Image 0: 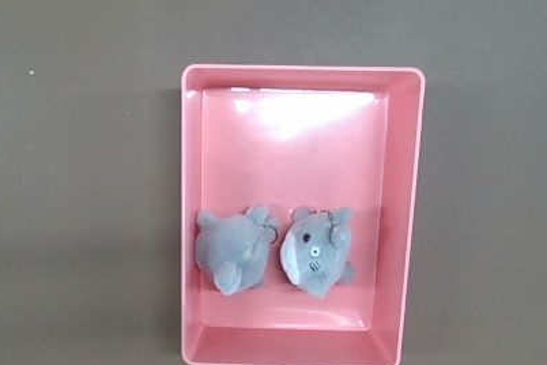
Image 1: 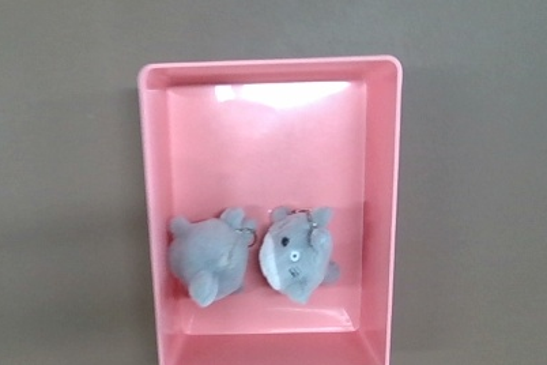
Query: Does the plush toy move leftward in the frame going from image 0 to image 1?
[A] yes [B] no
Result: [A] yes
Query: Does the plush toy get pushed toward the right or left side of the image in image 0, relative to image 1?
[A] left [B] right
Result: [B] right
